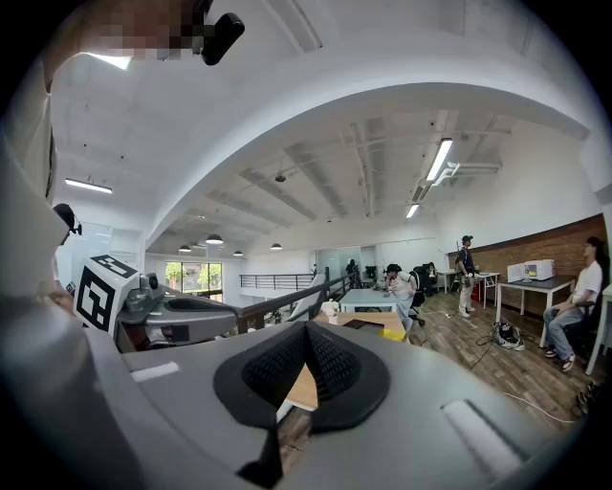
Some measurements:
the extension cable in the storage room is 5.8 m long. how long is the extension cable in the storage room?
5.8 m
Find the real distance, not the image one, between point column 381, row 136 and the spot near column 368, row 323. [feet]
10
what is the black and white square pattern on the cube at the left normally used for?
it's a marker that cameras use to track an object's position and orientation.
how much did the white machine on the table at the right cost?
i can't tell its price from the photo.
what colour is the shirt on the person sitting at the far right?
white
